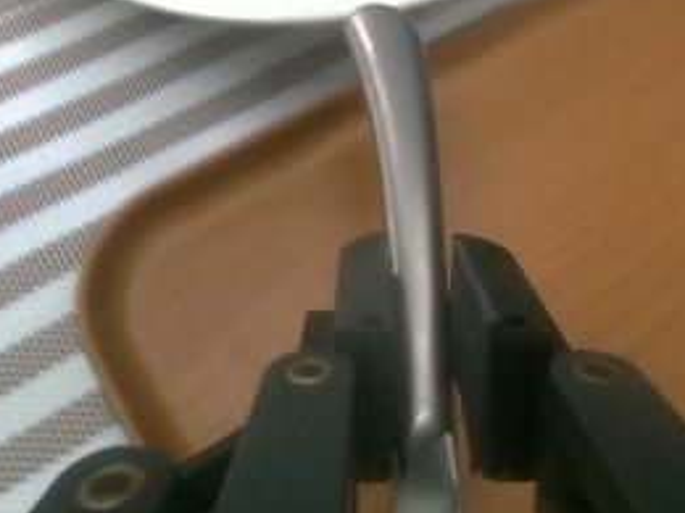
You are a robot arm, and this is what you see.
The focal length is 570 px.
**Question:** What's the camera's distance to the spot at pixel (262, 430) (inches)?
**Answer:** About 2.4 inches

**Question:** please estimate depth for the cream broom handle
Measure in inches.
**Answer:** Not in this picture

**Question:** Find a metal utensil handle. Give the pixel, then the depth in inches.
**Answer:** (409, 180), 3.8 inches

